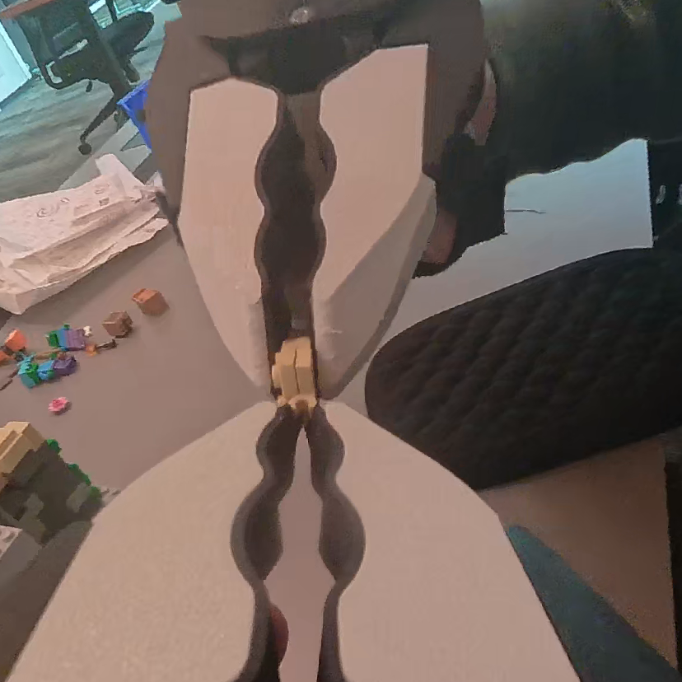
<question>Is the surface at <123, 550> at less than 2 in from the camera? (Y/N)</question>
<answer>N</answer>
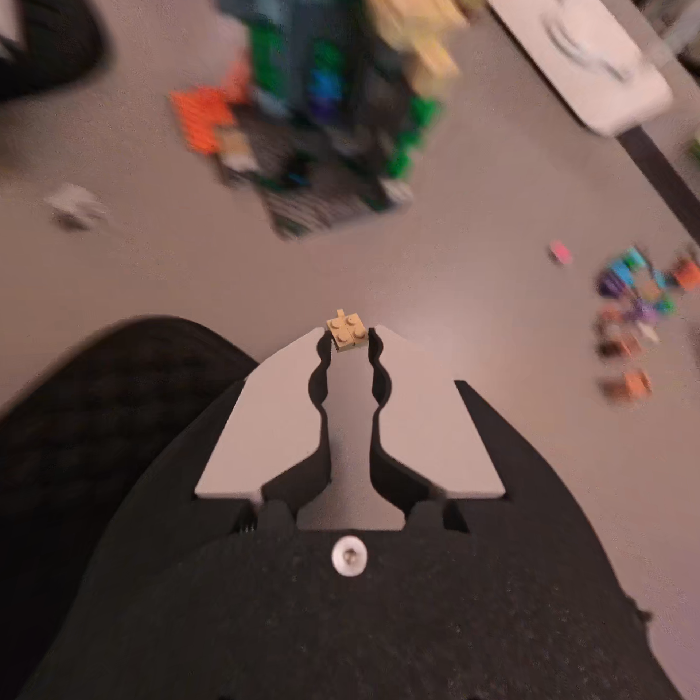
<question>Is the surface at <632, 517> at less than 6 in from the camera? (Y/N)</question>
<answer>N</answer>
